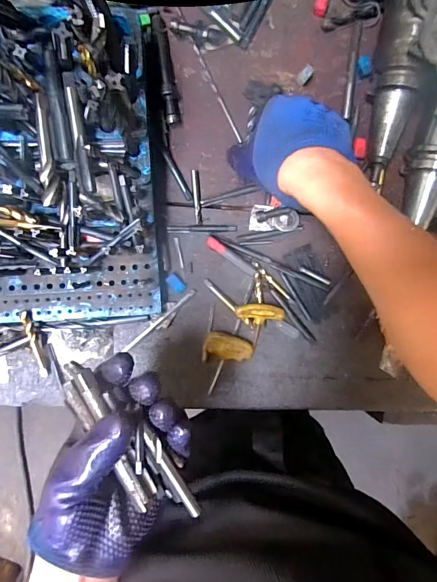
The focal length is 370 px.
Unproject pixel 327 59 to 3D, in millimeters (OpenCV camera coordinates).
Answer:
(127, -269, 432)

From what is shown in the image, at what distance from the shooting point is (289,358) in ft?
1.487

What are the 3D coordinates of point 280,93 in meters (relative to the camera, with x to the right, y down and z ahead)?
(0.069, -0.222, 0.416)

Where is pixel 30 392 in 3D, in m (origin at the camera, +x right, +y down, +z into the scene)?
(-0.217, 0.118, 0.428)

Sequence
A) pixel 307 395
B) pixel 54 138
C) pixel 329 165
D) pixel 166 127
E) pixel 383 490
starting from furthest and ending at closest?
pixel 383 490 > pixel 307 395 > pixel 166 127 > pixel 54 138 > pixel 329 165

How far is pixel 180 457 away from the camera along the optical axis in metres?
0.281

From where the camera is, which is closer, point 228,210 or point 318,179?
point 318,179

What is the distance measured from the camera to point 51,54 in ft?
1.090

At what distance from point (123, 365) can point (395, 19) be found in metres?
0.433

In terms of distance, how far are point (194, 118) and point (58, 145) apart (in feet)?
0.518

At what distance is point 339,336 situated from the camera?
459mm

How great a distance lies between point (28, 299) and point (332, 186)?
0.327 meters

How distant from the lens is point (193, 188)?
1.380ft

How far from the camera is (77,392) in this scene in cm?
27.1

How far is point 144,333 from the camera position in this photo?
1.422 feet

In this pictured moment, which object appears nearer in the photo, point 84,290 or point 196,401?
point 84,290

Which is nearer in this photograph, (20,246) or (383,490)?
(20,246)

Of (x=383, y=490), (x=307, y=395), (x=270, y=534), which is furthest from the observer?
(x=383, y=490)

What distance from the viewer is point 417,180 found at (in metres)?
0.418

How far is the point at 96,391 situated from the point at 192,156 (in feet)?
0.921

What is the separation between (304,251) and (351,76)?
0.206 m

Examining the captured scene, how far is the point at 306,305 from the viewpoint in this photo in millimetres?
450

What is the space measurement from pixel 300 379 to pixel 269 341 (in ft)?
0.203
